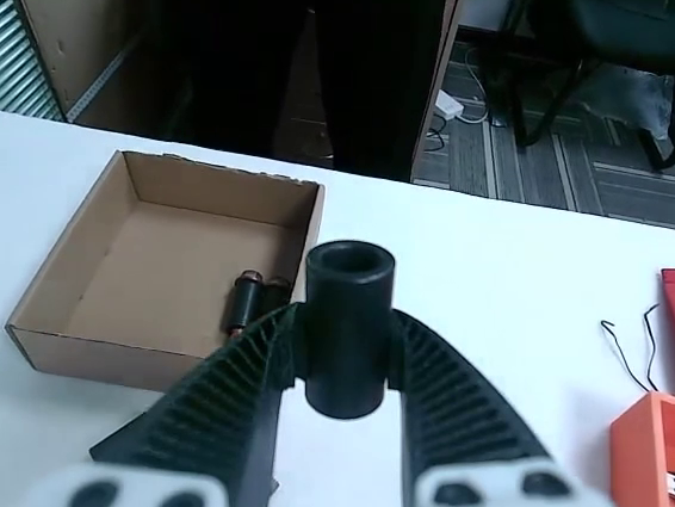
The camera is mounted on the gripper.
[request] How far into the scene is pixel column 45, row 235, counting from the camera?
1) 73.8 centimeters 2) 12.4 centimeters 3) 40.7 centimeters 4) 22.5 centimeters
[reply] 3
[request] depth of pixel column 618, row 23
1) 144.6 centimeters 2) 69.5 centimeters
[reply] 1
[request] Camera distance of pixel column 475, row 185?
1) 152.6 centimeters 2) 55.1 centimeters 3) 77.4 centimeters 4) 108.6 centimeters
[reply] 1
